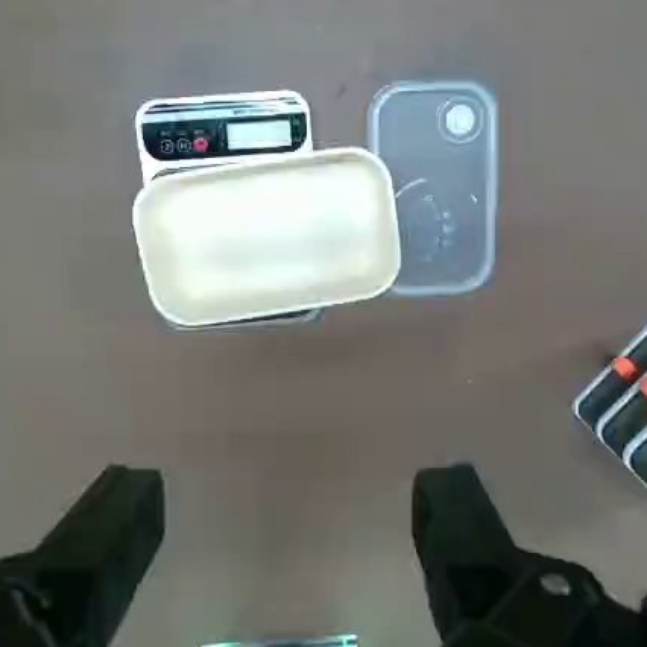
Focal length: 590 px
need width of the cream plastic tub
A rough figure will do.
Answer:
12 cm
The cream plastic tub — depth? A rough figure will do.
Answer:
50 cm
